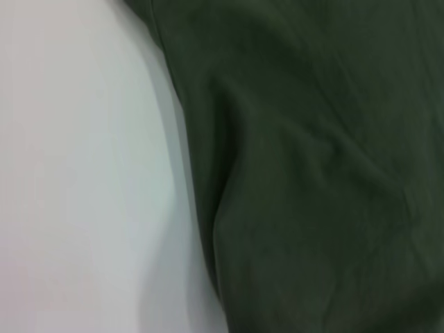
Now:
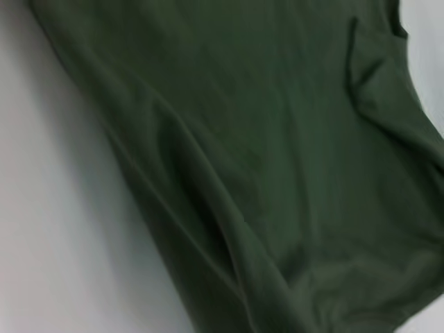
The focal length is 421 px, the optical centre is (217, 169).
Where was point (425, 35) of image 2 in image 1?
out of view
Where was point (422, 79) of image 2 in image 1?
out of view
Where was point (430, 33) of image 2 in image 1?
out of view
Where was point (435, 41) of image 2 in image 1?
out of view
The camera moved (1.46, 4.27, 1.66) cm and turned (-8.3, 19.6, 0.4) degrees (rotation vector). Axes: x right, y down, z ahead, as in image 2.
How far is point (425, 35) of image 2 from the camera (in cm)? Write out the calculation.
Match in image 1: out of view, so can't triangulate
Estimated depth ≈ 66.0 cm
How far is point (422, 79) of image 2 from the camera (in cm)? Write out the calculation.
Match in image 1: out of view, so can't triangulate
Estimated depth ≈ 61.3 cm
